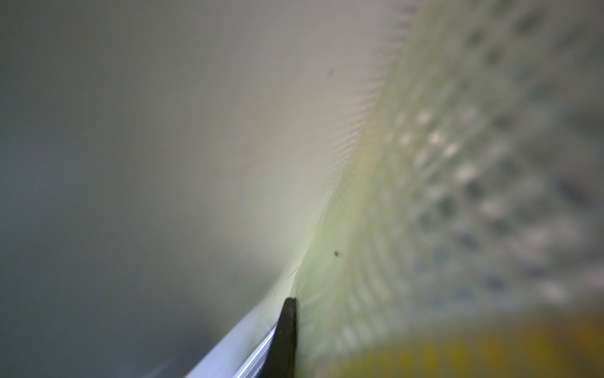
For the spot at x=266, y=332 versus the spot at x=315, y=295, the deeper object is the spot at x=266, y=332.
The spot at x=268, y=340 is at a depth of 13.0 centimetres.
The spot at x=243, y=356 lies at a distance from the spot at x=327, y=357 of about 8.5 centimetres.
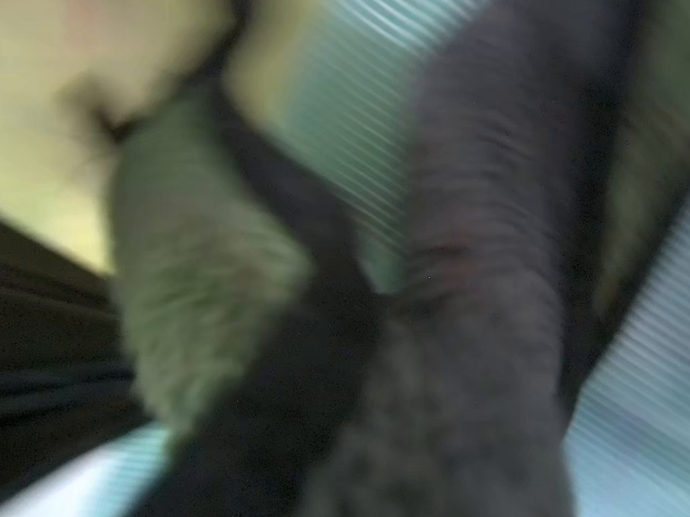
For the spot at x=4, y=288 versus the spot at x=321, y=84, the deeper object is the spot at x=321, y=84.
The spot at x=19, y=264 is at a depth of 7.6 centimetres.
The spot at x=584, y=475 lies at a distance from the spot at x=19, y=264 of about 12.5 centimetres.
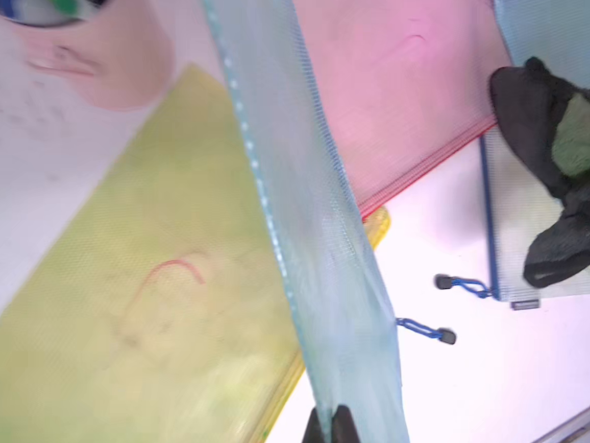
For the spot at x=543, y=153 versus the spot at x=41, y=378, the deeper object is the spot at x=41, y=378.
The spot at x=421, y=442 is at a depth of 32.0 centimetres.
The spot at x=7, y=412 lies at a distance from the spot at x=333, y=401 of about 31.5 centimetres.
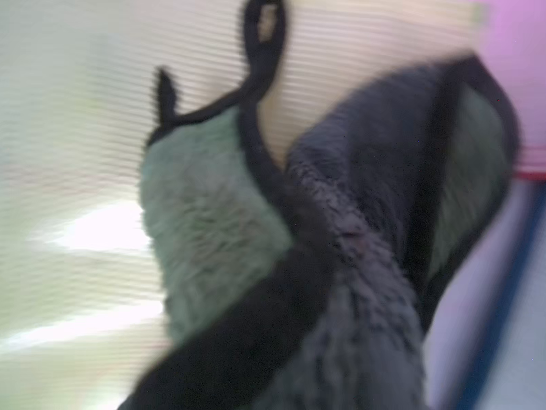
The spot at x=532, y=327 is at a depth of 9.4 centimetres.
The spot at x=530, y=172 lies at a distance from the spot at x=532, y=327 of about 6.2 centimetres.
